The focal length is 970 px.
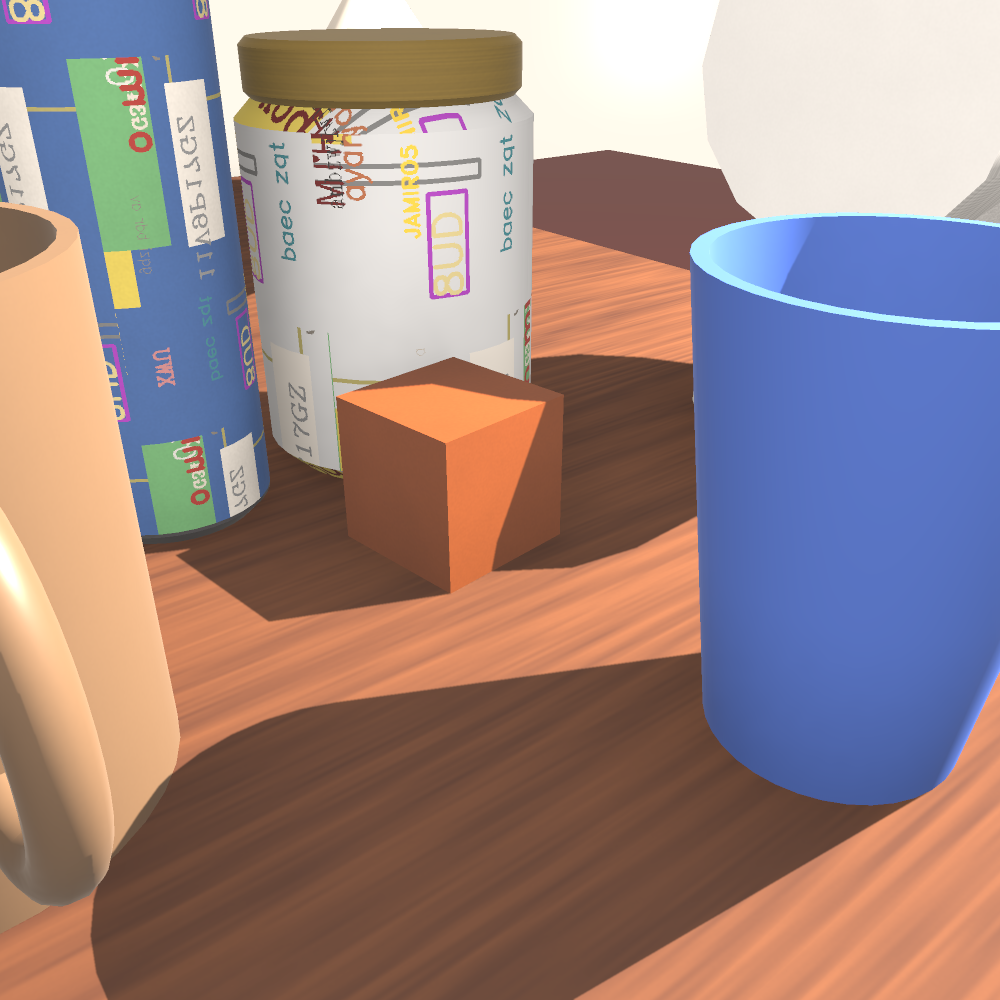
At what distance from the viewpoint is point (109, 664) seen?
15.5 centimetres

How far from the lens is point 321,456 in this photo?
28.0 centimetres

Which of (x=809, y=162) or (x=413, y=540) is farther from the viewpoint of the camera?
(x=809, y=162)

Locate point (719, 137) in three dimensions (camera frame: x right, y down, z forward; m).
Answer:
(0.063, -0.104, 0.278)

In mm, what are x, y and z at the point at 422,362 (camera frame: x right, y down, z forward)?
(-21, -37, 262)

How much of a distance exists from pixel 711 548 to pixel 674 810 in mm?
47

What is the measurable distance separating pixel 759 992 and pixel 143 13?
0.212 metres

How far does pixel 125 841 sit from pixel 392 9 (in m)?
0.535

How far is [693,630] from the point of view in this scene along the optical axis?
0.220m

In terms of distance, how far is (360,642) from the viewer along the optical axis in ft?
0.710

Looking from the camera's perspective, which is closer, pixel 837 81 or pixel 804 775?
pixel 804 775

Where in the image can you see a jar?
[383,213]

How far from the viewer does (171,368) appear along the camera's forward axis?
0.231 metres

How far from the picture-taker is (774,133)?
0.265 m

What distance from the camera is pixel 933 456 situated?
132 mm

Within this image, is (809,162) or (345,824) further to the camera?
(809,162)

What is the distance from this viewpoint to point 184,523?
250 mm

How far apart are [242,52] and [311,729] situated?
0.170m

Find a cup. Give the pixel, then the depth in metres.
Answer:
(847, 495), 0.140 metres
